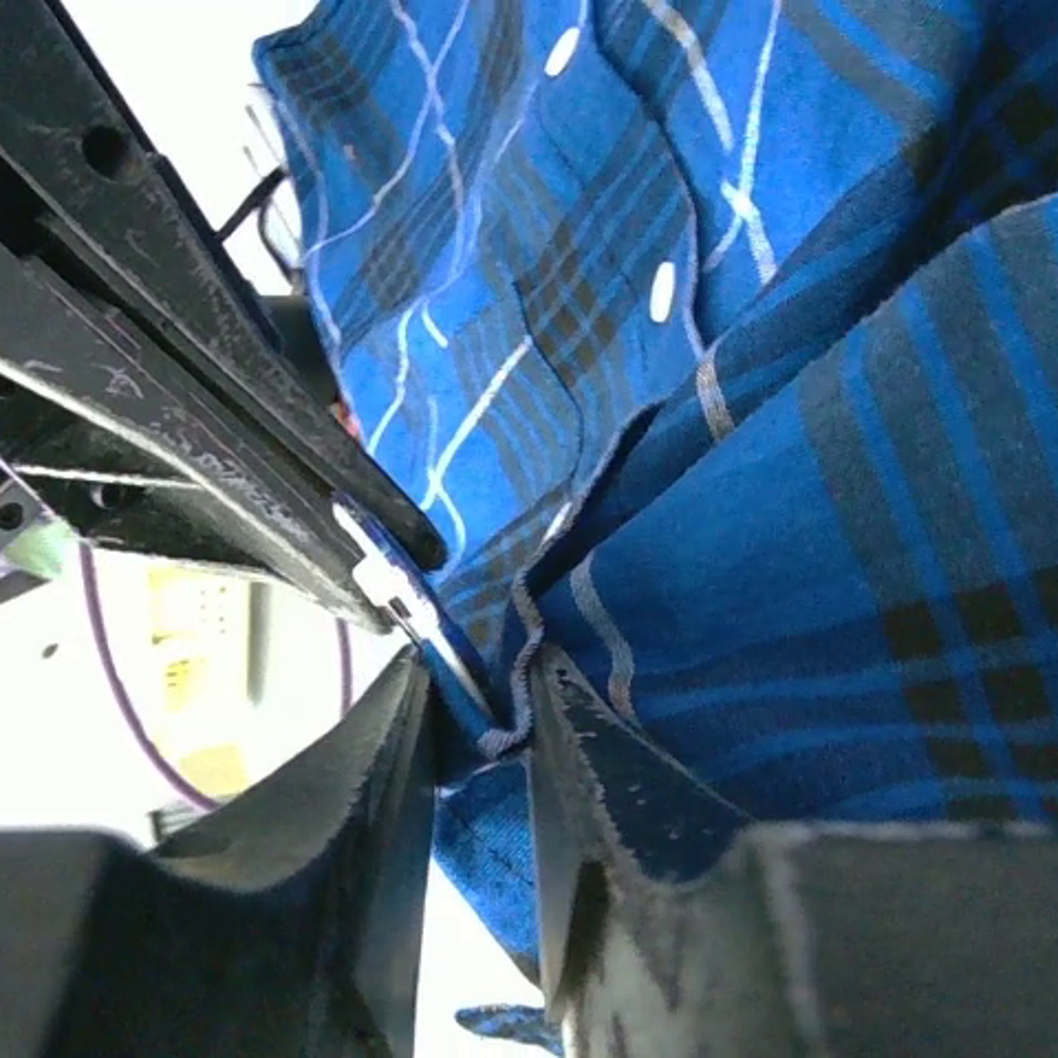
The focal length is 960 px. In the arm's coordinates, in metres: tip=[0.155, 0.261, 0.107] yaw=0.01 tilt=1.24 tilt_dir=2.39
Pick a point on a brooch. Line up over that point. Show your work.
Brooch: pixel (393, 591)
Spot straight below the gripper: (482, 657)
Offset right in the picture ≈ 0.000 m
Offset up in the picture ≈ 0.012 m
Picture right, in the arm's axes = (cos(yaw), sin(yaw)) = (cos(0.01), sin(0.01)) = (1.000, 0.010)
Picture up, in the arm's axes = (-sin(yaw), cos(yaw)) = (-0.010, 1.000)
Move = offset right * picture right + offset up * picture up = 0.000 * (1.000, 0.010) + 0.012 * (-0.010, 1.000) = (0.000, 0.012) m
Target = tip + move = (0.155, 0.261) + (0.000, 0.012) = (0.155, 0.273) m
Length of the move = sqrt(0.000^2 + 0.012^2) = 0.012 m
Already lined up (within 0.02 m)? 0.012 < 0.02, so yes
